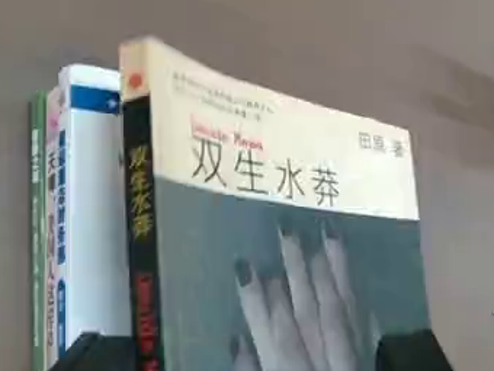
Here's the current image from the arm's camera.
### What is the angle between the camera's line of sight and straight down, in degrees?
37°.

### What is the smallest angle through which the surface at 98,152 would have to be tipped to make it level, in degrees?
2°.

